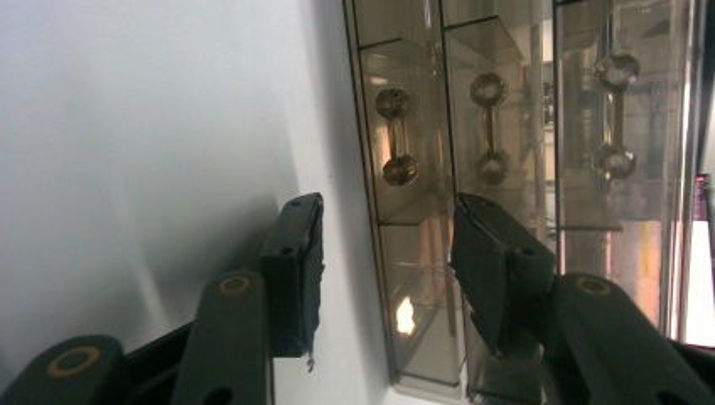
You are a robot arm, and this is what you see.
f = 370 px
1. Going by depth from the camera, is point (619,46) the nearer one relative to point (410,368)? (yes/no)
Yes.
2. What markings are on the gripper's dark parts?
There are round, brownish-gold rings on them.
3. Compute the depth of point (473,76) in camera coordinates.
5.0 inches.
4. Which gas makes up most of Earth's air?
Nitrogen
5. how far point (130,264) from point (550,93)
5.0 inches.
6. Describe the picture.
A dark two-fingered gripper reaches toward a row of transparent compartments with dumbbell-shaped handles, next to a plain pale surface.
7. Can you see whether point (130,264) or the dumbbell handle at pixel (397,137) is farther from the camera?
The dumbbell handle at pixel (397,137).
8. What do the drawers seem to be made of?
They seem to be made of clear, slightly tinted plastic.
